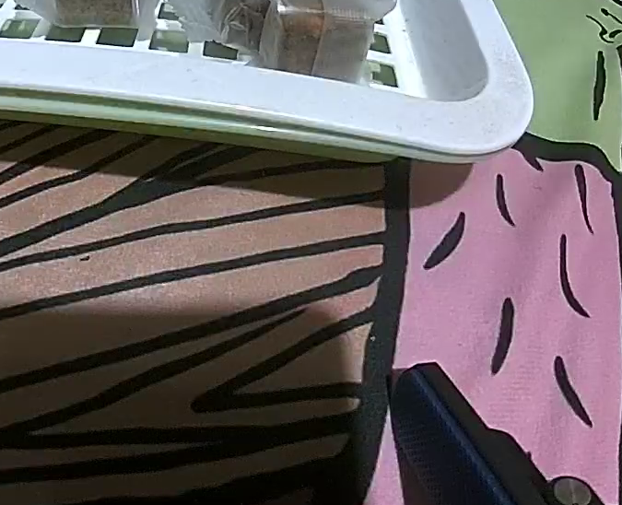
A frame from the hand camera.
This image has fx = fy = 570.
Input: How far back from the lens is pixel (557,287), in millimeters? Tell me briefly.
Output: The picture puts pixel (557,287) at a depth of 152 mm.
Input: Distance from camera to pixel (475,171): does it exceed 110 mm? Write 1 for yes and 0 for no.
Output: 1
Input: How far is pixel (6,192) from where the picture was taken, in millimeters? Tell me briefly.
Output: Pixel (6,192) sits 129 mm from the camera.
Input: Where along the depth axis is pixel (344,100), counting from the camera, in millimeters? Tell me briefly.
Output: The depth at pixel (344,100) is 118 mm.
